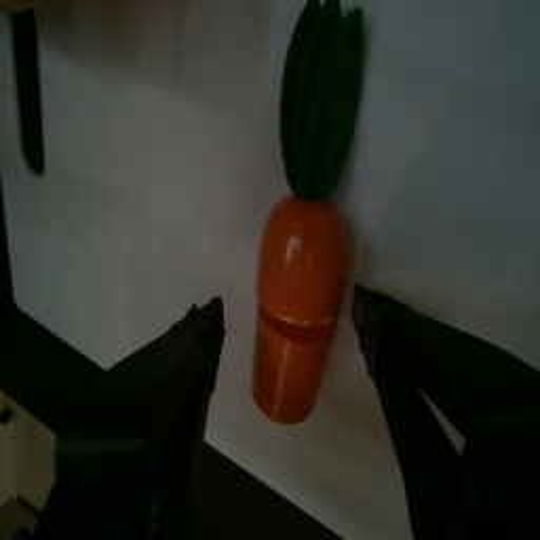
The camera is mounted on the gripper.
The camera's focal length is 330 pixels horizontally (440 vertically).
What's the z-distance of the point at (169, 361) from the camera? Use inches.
3.7
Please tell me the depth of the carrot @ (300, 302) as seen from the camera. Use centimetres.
13.7
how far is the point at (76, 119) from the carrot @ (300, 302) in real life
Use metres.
0.167
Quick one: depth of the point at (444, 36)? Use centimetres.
12.0
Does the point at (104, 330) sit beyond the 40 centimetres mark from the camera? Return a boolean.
False
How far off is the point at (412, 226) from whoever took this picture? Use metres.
0.142
